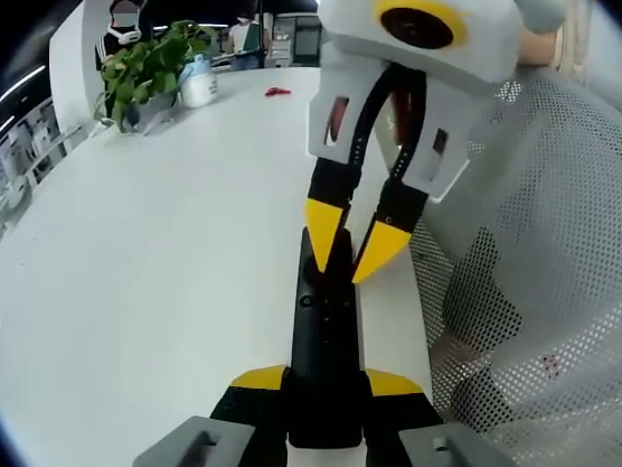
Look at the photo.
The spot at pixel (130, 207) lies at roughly 23 cm from the camera.
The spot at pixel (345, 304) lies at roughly 13 cm from the camera.
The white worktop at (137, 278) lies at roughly 16 cm from the camera.
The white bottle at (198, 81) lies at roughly 47 cm from the camera.
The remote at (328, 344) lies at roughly 12 cm from the camera.
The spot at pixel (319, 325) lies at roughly 12 cm from the camera.
